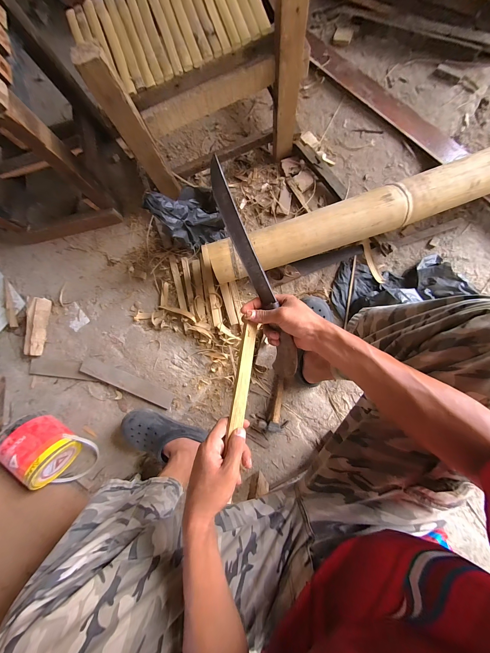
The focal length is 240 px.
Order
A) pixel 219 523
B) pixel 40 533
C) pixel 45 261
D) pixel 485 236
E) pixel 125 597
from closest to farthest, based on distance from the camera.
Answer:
pixel 125 597 → pixel 219 523 → pixel 40 533 → pixel 485 236 → pixel 45 261

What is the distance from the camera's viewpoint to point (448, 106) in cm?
74.4

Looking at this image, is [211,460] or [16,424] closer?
[211,460]

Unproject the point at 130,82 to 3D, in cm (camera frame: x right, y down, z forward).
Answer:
(-25.5, -54.2, 52.2)

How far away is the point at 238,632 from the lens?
0.972 feet

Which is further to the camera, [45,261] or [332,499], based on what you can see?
[45,261]

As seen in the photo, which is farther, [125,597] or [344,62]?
[344,62]

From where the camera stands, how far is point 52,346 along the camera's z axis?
32.18 inches

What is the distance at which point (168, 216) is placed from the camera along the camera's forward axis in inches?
23.22

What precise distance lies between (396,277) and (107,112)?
85.1 centimetres

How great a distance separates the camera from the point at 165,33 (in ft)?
1.710

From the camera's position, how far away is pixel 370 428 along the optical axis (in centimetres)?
36.7

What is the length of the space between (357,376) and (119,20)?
0.918 metres

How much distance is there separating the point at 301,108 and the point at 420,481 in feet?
3.593

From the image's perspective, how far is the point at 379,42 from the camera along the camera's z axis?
80.6 cm

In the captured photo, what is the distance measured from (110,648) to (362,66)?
4.878 feet

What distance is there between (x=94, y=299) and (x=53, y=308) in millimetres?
151

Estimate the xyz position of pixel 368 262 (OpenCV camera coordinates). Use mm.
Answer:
(393, -203, 749)

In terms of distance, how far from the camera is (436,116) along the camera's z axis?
2.444ft

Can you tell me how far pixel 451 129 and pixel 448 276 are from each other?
19.46 inches

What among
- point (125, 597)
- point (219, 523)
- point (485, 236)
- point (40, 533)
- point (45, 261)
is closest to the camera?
point (125, 597)

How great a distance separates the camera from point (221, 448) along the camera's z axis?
0.341m

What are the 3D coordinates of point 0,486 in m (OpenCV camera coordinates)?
(-0.685, 0.449, 0.658)
